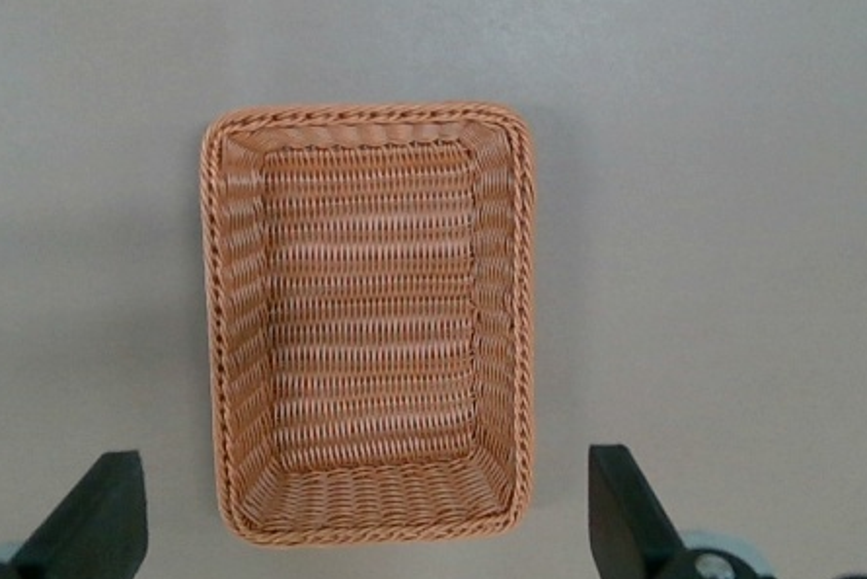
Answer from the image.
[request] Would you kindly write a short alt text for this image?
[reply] Overhead view of an empty, rectangular woven basket on a grey surface.
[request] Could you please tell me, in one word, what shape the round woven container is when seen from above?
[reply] Rectangular
[request] Would a 14 inches slot accommodate the basket at column 369, row 322 widthwise? Reply YES or NO.
[reply] YES
[request] What's the camera depth reading for the basket at column 369, row 322?
[reply] 24.7 inches, roughly.
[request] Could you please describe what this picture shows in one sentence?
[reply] An empty brown woven basket sits on a plain grey surface, with two dark gripper fingers visible at the bottom corners.
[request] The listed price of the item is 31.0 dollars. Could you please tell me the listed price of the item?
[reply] 31.0 dollars
